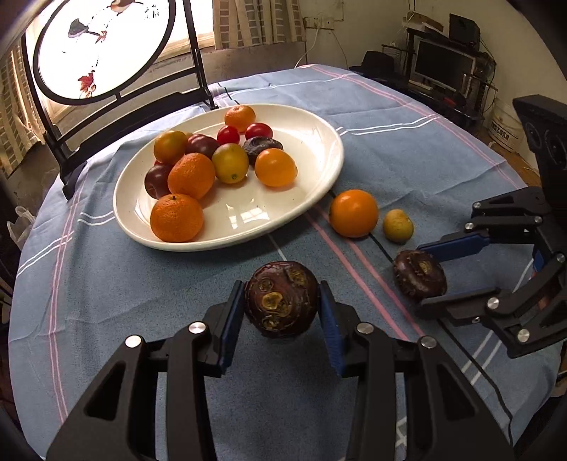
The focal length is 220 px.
Need the closer of point (205,185) and the dark purple wrinkled fruit at (280,298) to the camera. Answer: the dark purple wrinkled fruit at (280,298)
What's the spatial distance between point (331,219) and the dark purple wrinkled fruit at (280,298)? [millimeters] Answer: 82 mm
nearer the camera? the white plate at (315,117) or point (383,68) Answer: the white plate at (315,117)
